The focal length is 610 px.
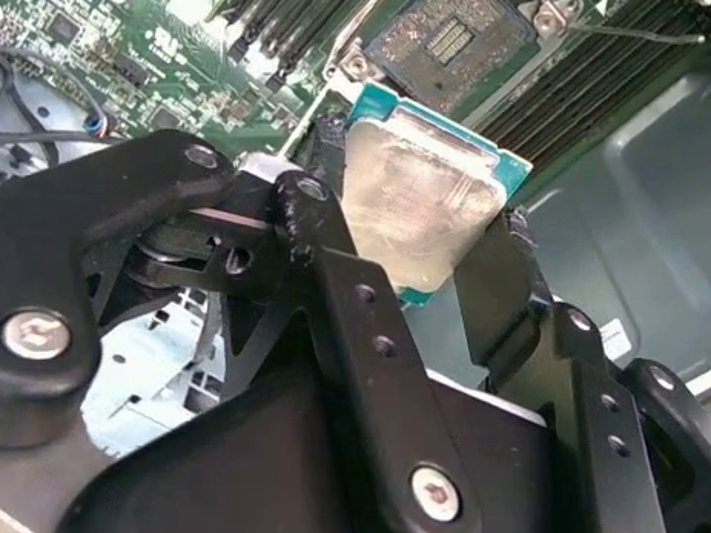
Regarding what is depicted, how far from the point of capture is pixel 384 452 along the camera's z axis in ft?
0.212

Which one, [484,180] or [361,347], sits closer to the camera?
[361,347]

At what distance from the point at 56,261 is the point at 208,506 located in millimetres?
33

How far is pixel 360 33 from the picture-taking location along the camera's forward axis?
263 mm

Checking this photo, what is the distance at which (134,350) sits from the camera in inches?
10.89

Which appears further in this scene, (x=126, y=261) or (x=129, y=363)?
(x=129, y=363)

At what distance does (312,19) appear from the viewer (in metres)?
0.260

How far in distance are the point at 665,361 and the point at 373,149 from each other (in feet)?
0.426

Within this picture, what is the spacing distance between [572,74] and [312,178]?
202 millimetres

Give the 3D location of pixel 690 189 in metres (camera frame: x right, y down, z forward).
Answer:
(0.134, -0.031, 0.238)

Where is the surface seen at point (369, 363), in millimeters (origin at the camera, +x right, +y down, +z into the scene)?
(2, 12, 75)

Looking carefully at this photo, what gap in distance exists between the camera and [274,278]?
0.110 meters

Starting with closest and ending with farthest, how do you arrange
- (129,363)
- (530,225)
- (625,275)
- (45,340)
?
(45,340), (625,275), (129,363), (530,225)

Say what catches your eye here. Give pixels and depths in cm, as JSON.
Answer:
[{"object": "cpu", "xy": [424, 183], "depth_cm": 14.2}]

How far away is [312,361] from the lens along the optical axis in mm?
82

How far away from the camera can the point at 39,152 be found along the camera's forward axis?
0.324 meters

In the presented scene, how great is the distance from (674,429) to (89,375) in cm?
9.1

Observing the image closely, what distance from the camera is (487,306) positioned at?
13.8 cm
